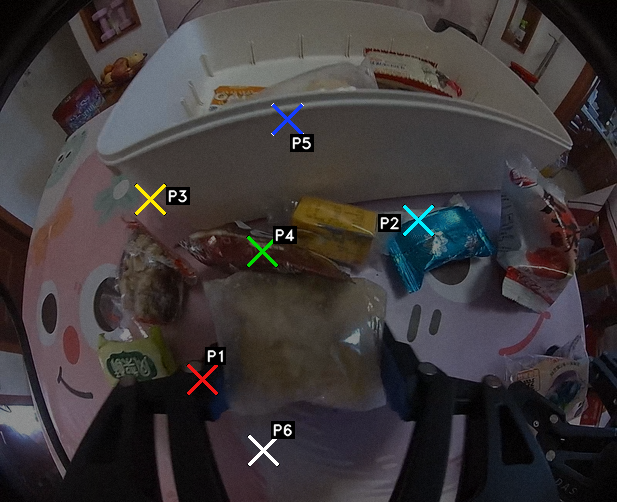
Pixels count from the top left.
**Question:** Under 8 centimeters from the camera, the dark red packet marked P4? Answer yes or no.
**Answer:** No

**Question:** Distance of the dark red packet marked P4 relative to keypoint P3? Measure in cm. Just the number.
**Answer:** 12.9

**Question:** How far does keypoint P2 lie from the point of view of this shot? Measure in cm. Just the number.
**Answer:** 12.3

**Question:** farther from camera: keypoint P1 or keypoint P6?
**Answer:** keypoint P6

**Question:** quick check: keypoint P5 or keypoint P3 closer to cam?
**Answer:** keypoint P5

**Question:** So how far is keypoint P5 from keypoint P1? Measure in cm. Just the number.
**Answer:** 9.4

